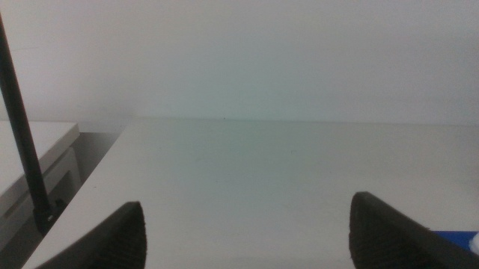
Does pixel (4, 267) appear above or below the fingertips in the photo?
below
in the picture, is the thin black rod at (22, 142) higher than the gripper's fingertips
yes
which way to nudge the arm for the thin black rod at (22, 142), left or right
left
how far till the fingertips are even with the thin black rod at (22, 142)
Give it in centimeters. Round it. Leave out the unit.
30
